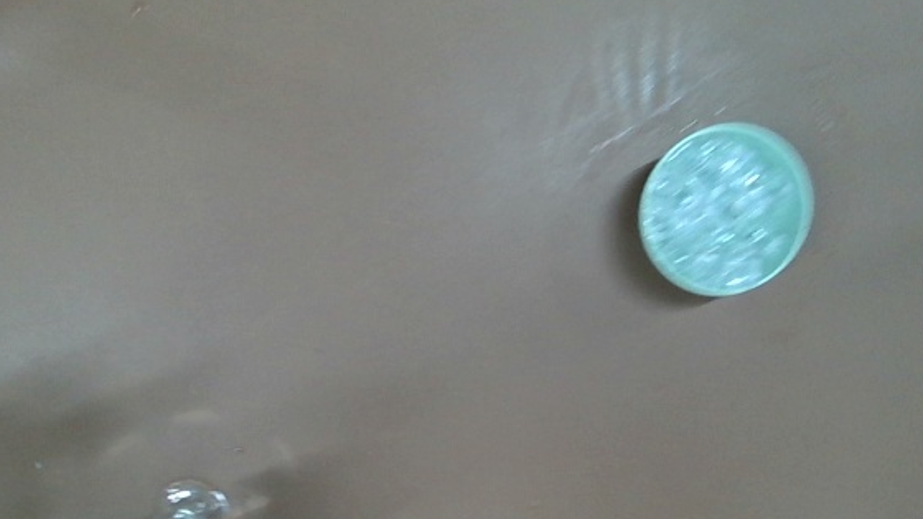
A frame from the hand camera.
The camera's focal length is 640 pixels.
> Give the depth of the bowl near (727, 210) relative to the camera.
I'd estimate 52.6 cm.
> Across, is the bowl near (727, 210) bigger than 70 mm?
yes
